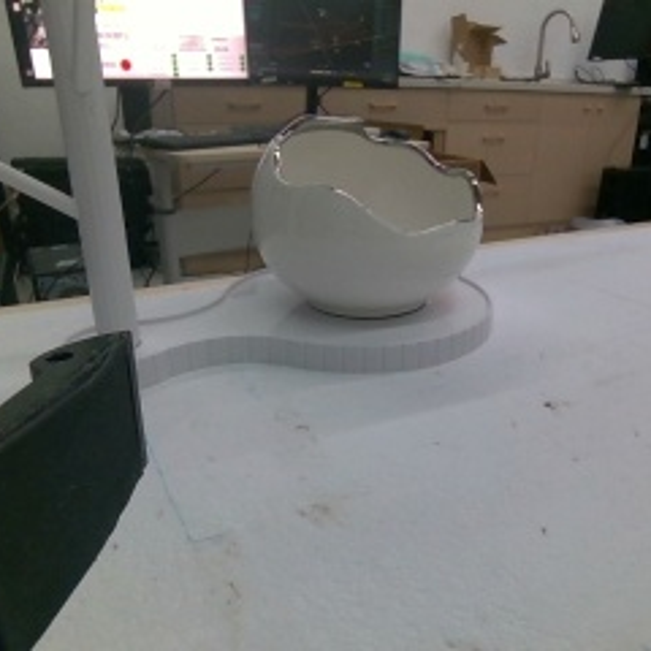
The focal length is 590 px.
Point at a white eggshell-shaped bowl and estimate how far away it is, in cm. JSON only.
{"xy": [364, 212], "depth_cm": 28.9}
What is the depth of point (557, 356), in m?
0.327
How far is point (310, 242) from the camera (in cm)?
30.2
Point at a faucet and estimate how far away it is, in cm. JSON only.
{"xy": [541, 74], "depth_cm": 317.5}
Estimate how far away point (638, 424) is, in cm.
26.0
